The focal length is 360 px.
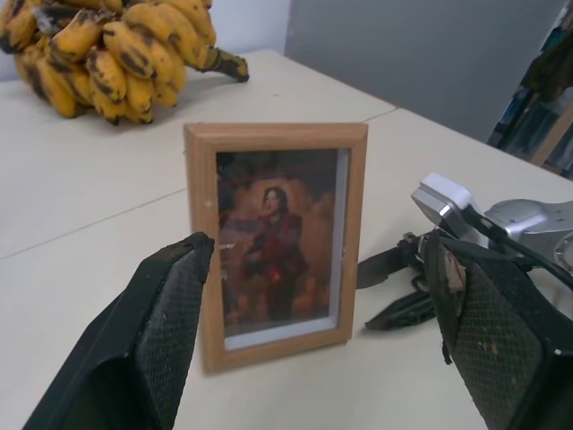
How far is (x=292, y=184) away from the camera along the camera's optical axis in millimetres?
216

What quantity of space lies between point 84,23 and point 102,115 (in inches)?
4.17

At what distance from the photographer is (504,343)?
66mm

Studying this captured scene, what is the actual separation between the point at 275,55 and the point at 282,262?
77.7 cm

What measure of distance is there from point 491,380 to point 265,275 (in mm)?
172

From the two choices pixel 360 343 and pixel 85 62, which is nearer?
pixel 360 343

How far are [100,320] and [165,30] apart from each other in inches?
18.43

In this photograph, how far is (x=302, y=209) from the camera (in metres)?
0.225

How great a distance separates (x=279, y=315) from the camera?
24.9 cm

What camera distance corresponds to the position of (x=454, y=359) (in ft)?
0.281

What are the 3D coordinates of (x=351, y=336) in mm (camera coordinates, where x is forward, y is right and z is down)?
(271, 51, 92)

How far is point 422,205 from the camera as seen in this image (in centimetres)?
28.6

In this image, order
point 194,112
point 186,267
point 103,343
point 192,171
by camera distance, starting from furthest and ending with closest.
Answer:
point 194,112 > point 192,171 > point 186,267 > point 103,343

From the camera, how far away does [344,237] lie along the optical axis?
0.236m

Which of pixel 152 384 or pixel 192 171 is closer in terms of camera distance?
pixel 152 384

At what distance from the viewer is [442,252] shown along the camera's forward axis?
0.091 metres

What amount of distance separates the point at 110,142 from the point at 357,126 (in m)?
0.363

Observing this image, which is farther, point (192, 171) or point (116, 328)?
point (192, 171)

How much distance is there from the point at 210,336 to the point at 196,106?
444 millimetres

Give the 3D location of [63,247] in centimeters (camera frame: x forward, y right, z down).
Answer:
(31.0, -19.6, 2.7)

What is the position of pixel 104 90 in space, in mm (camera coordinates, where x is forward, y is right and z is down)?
(419, -216, -150)

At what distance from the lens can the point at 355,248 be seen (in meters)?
0.242

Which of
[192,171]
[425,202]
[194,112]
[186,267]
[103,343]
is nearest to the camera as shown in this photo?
[103,343]
